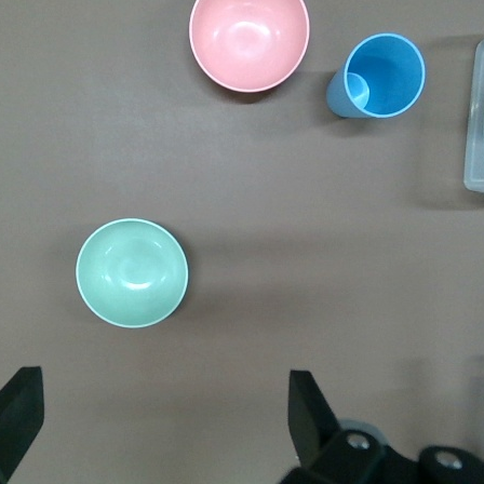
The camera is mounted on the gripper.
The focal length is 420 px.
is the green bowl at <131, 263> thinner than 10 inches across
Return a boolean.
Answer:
True
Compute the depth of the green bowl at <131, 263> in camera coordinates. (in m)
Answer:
0.547 meters.
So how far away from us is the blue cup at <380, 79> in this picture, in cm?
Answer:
48.7 centimeters.
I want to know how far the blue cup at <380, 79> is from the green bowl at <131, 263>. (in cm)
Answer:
37.8 centimeters.
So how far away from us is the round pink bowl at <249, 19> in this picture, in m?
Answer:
0.498 meters.
